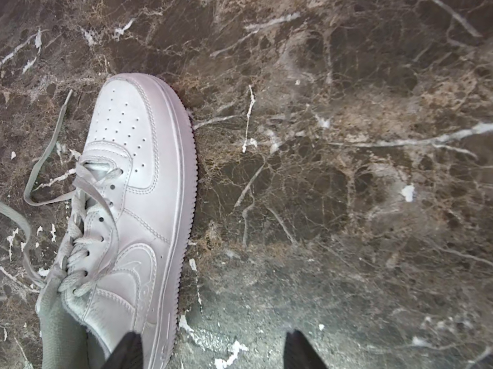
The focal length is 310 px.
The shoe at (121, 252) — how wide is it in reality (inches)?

About 4in.

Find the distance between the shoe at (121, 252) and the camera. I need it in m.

About 0.24m.

